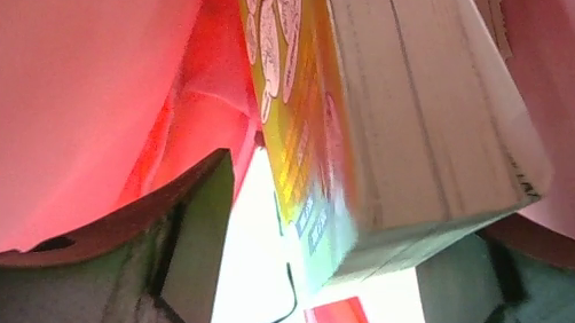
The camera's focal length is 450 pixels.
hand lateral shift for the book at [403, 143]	Right 1.5 centimeters.
